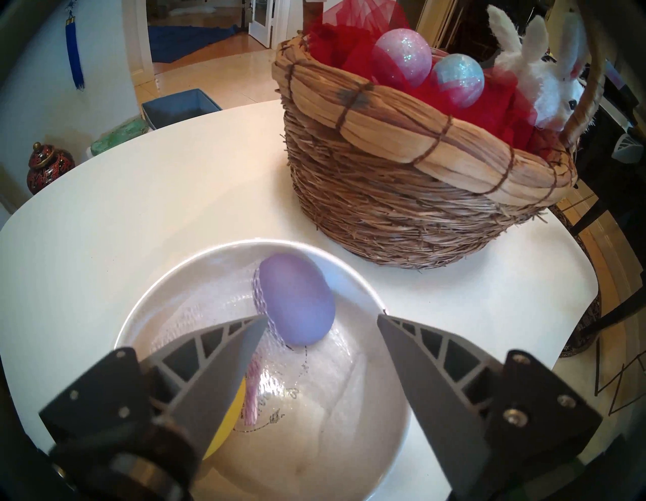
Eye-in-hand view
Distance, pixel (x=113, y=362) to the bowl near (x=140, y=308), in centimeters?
The distance is about 5.4cm.

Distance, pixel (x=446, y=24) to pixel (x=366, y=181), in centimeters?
The distance is about 486.8cm.

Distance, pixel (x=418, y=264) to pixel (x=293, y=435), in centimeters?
The distance is about 14.6cm.

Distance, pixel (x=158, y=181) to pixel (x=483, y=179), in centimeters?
The distance is about 25.8cm.

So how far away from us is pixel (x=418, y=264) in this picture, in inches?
7.6in or so.

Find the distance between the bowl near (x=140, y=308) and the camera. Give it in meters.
Close to 0.107m.

